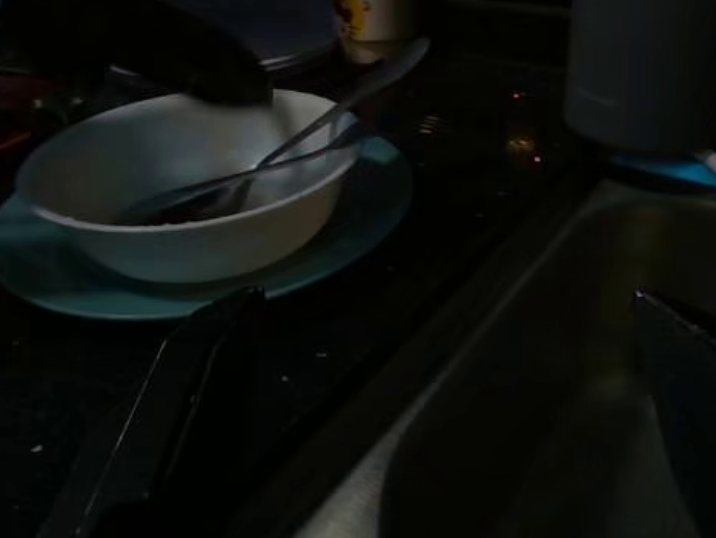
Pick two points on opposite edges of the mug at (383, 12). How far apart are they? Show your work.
Physical size ~ 7.6 cm
Edge pixels: (336, 16), (418, 10)
Size in the image = sqrt((418 - 336)**2 + (16 - 10)**2) = 82 px
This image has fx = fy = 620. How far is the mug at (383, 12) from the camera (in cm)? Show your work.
Distance from the camera = focal length * physical size / size in the image = 620 * 7.6 / 82 = 57.5 cm
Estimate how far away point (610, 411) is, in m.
0.458
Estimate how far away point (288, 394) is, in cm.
22.9
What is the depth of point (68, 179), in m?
0.308
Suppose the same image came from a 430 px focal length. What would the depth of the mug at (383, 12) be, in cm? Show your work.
Distance from the camera = focal length * physical size / size in the image = 430 * 7.6 / 82 = 39.9 cm
